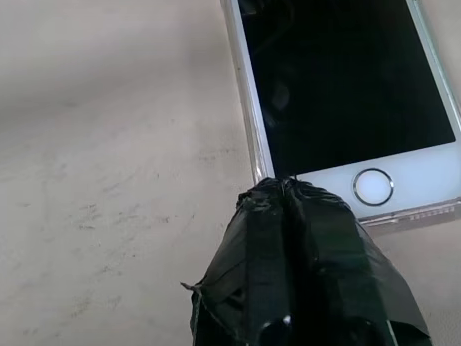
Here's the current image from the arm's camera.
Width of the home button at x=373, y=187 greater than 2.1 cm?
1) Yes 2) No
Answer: 2) No
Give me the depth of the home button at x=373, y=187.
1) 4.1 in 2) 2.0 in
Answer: 1) 4.1 in
